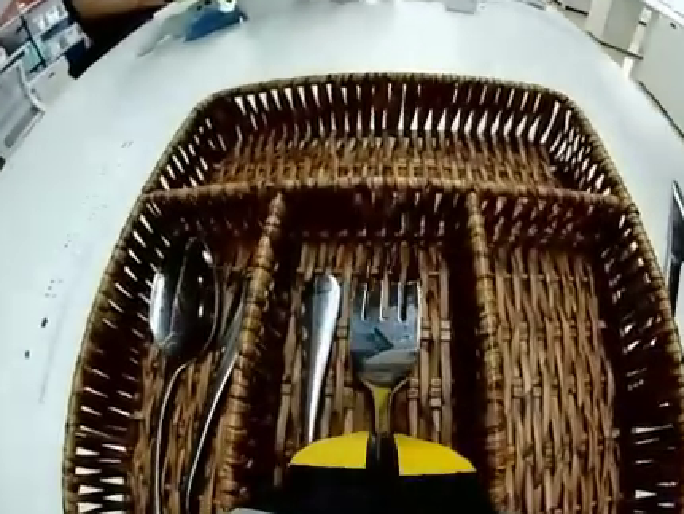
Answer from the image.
3D dist the spot at pixel column 166, row 287 to the spot at pixel column 190, row 196: 4.7 cm
the spot at pixel column 406, row 19 vs the spot at pixel column 371, row 250 depth delta: 21.2 cm
the wicker tray at column 382, row 113–the spot at pixel column 371, row 250 distance: 10.6 cm
